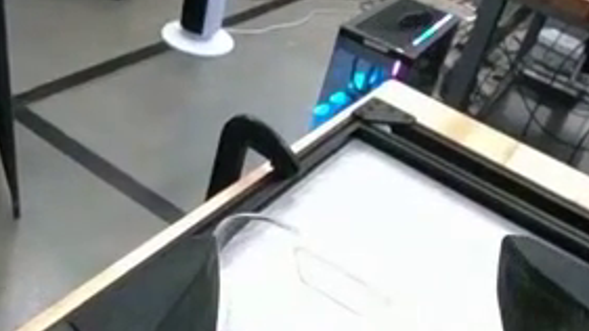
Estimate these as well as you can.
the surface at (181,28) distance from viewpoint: 2.95 meters.
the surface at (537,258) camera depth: 0.10 meters.
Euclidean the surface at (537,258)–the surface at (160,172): 2.08 meters.
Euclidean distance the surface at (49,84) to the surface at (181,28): 0.74 meters.
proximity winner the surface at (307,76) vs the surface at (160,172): The surface at (160,172).
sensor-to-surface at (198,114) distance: 2.45 meters.
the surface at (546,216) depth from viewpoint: 0.73 meters.
